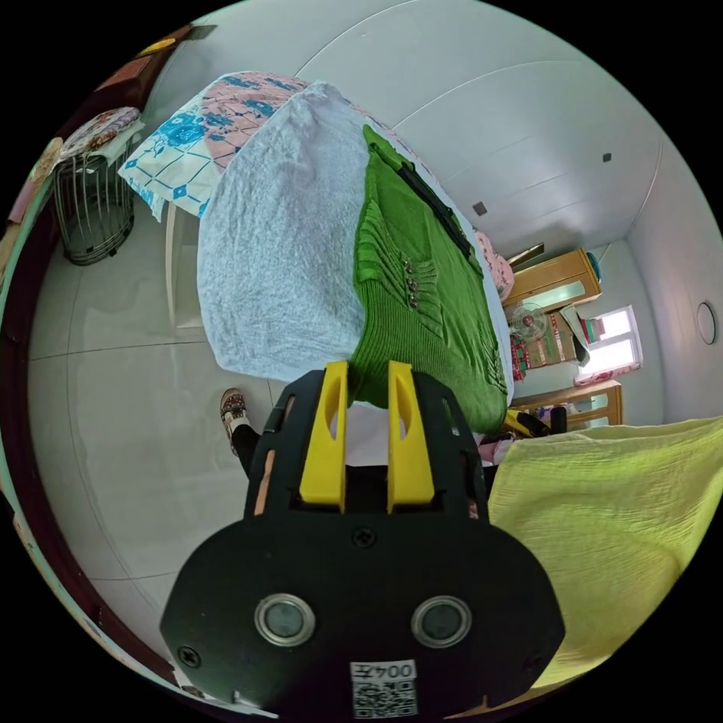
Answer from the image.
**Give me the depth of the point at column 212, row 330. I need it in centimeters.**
about 19.1 cm

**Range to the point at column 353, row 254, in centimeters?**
about 23.9 cm

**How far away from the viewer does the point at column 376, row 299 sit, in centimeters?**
about 20.3 cm

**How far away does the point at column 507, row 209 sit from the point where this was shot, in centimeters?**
about 149.5 cm

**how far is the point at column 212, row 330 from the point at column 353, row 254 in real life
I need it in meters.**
about 0.176 m

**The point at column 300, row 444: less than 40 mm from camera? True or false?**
false

